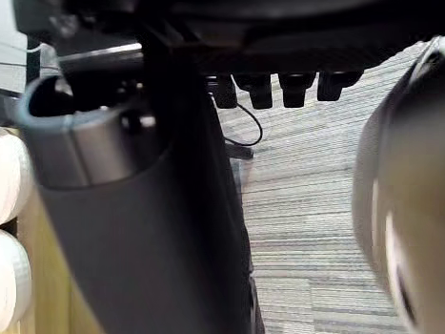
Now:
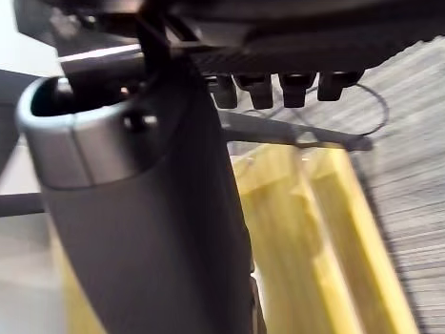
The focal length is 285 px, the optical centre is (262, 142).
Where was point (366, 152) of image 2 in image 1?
[246, 160]
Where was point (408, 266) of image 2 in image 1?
[254, 266]
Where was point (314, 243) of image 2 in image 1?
hidden
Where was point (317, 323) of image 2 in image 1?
hidden
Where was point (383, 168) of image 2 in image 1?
[255, 177]
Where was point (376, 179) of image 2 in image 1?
[248, 186]
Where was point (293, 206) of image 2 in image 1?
hidden
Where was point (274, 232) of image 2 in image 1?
hidden
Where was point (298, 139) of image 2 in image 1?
hidden
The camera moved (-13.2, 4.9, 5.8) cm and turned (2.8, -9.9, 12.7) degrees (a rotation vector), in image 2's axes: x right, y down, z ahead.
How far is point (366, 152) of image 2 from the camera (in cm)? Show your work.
Match in image 1: (246, 160)
Lens distortion: small
Corrected for the turn = (246, 160) rotated by (-2.8, 9.9, -12.7) degrees = (301, 172)
Parallax in x = 301 - 366 = -65 px
Pixels from centre = 301 - 262 = 39 px
Depth = (focal length × move right - pixels from centre × move ahead) / parallax = (285 × (-13.2) - 39 × 5.8) / (-65) = (-3762 - 226.2) / (-65) = -3988.2 / (-65) = 61.4 cm
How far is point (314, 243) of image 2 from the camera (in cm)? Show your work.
Match in image 1: hidden, so can't triangulate
Depth by eye ≈ 36.2 cm
